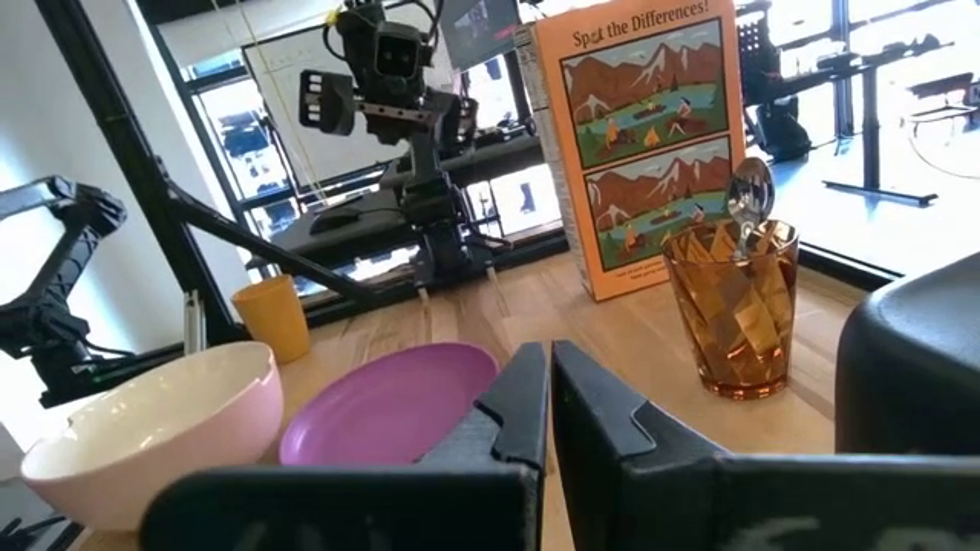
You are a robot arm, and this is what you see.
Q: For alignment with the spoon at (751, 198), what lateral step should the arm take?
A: Just about 17.0 cm right.
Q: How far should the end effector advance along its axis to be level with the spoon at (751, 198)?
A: Approximately 25.9 cm.
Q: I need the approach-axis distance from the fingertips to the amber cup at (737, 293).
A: Around 20.2 cm to go.
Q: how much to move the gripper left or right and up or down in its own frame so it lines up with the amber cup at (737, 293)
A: It's 14.2 cm right and 6.7 cm down.
